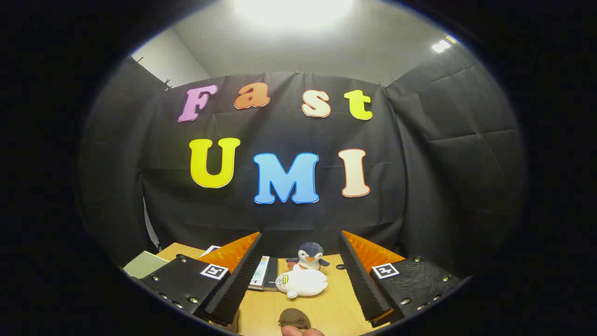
Input: How far does pixel (x=197, y=124) lie from the point of view of this shot? Measure in centimetres. Digits only.
Output: 78.9
Input: camera to pixel (x=330, y=136) distance pls
Measure in centimetres. Digits only.
Output: 89.4
Input: Taking depth into account, what's the distance between pixel (x=405, y=164) and pixel (x=216, y=93)? Measure in centimetres. Digits only.
Output: 148.3
Input: What depth would a depth sensor at the camera report for pixel (x=282, y=180)? Measure in centimetres. Digits only.
Output: 83.6
Input: what is distance of pixel (x=251, y=150) to the camera
Measure in centimetres. Digits only.
Output: 82.9
Input: Tell me how far into the scene pixel (x=405, y=164) sits, measured from the camera. Measure in centimetres. Digits only.
Output: 91.2
